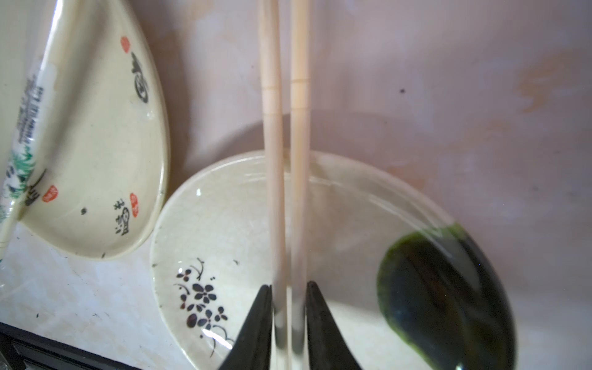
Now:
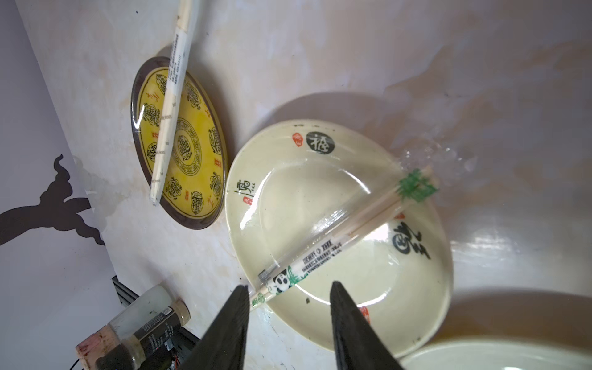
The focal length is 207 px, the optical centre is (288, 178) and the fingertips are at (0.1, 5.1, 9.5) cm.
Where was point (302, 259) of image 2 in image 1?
[16, 126]
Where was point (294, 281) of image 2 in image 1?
[19, 164]
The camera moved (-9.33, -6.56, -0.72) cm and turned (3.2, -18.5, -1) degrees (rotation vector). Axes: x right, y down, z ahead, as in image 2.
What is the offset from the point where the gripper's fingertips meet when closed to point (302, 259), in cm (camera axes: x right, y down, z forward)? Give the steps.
Match in image 1: (16, 126)
Lens distortion: small
Without the rotation = (16, 126) rotated by (-3.2, 18.5, 1) degrees = (149, 147)
Shift in x = 149 - 302 = -153 px
Pixels from centre = 149 - 288 = -139 px
Depth = (focal length * move right - pixels from centre * move ahead) / shift = (207 * (-9.33) - (-139) * (-0.72)) / (-153) = (-1931.31 - 100.08) / (-153) = -2031.39 / (-153) = 13.3 cm
Right of the camera ≈ 0.9 cm
Down from the camera ≈ 4.9 cm
Offset = (right, down, depth) - fingertips = (0.9, 4.9, 13.3) - (0.1, 5.1, 9.5) = (0.8, -0.2, 3.8) cm
Between the fingers? no
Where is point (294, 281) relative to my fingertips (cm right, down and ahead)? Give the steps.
Match in image 1: (19, 164)
Lens distortion: small
Without the rotation = (19, 164) rotated by (-3.2, 18.5, 1) degrees = (149, 175)
Shift in x = 149 - 294 = -145 px
Pixels from centre = 149 - 288 = -139 px
Depth = (focal length * move right - pixels from centre * move ahead) / shift = (207 * (-9.33) - (-139) * (-0.72)) / (-145) = (-1931.31 - 100.08) / (-145) = -2031.39 / (-145) = 14.0 cm
Right of the camera ≈ 0.4 cm
Down from the camera ≈ 6.5 cm
Offset = (right, down, depth) - fingertips = (0.4, 6.5, 14.0) - (0.1, 5.1, 9.5) = (0.3, 1.4, 4.5) cm
Between the fingers? no
